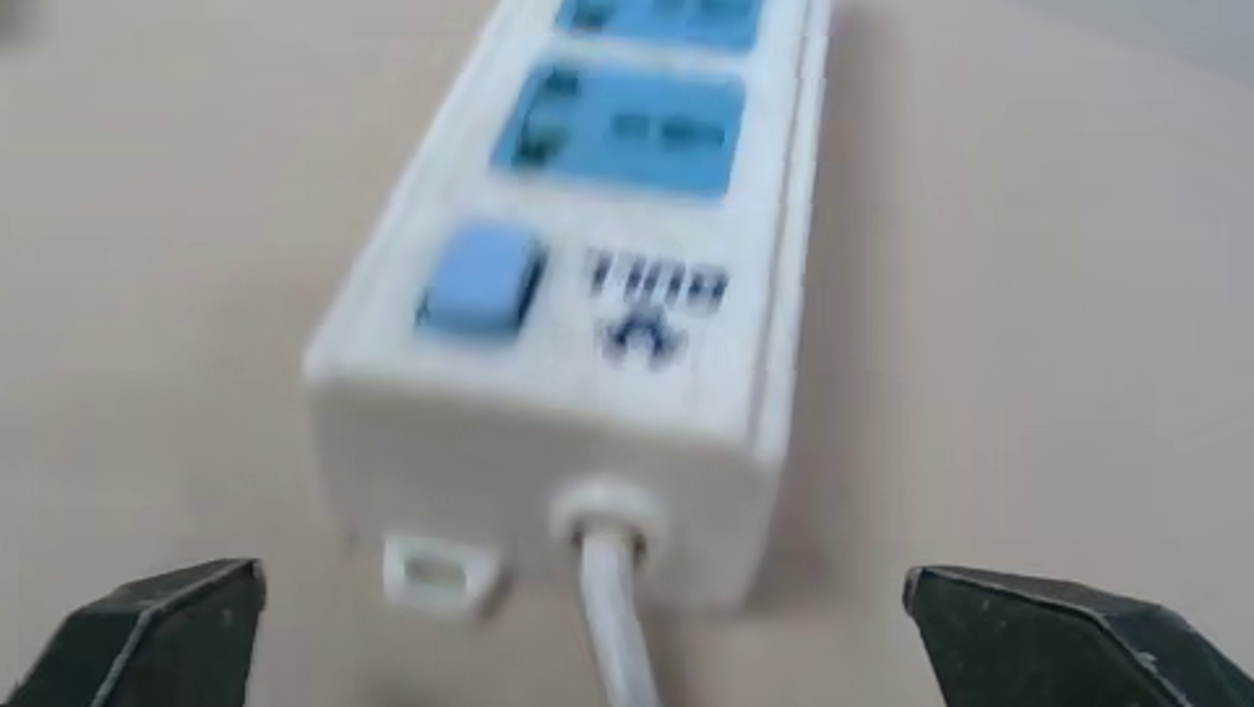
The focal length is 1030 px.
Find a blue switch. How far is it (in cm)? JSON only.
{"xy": [475, 283], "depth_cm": 12.4}
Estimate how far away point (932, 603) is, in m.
0.102
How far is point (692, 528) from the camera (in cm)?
12.7
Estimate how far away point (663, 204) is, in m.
0.141
